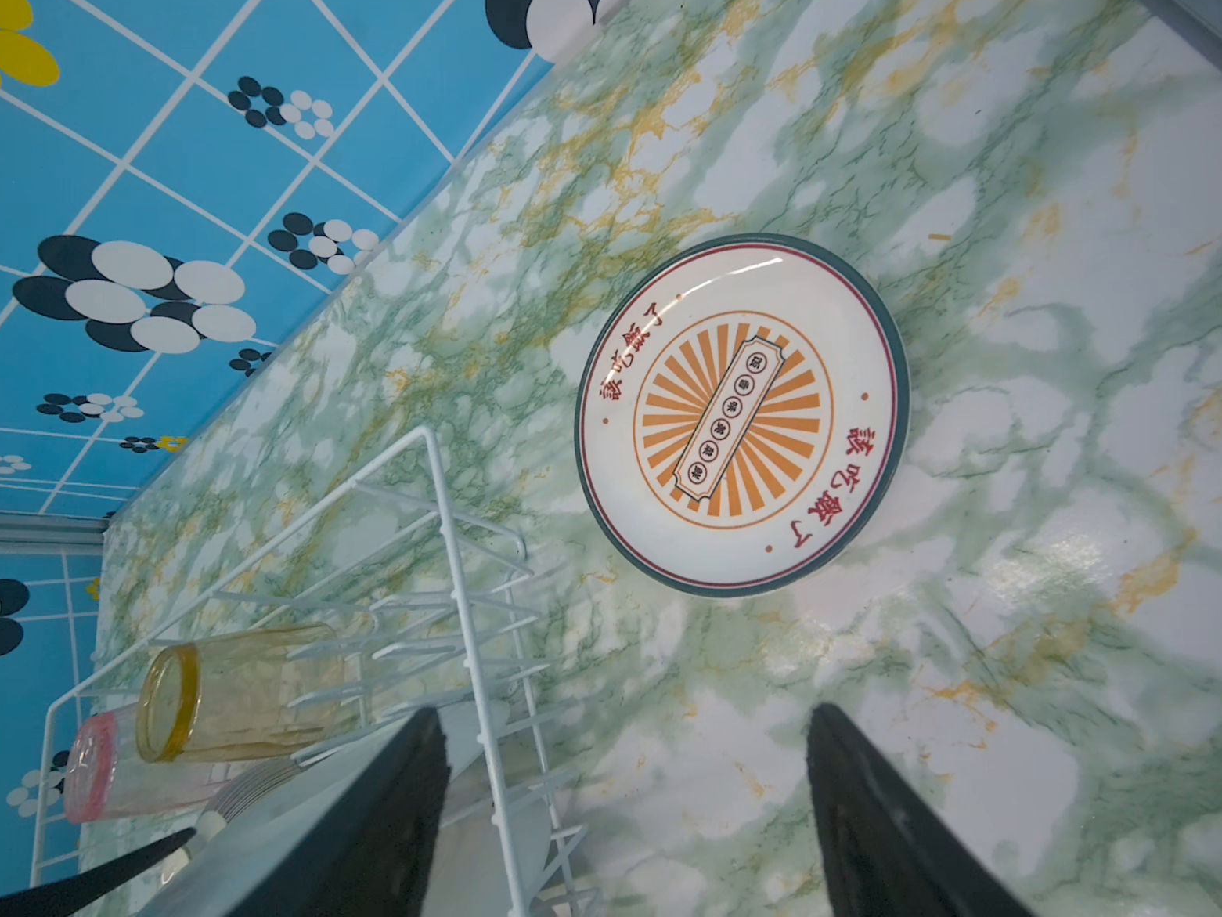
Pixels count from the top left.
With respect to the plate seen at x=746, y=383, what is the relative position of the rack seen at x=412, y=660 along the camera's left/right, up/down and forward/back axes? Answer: 21.9 cm left, then 18.0 cm down, then 10.1 cm forward
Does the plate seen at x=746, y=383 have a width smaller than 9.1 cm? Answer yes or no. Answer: no
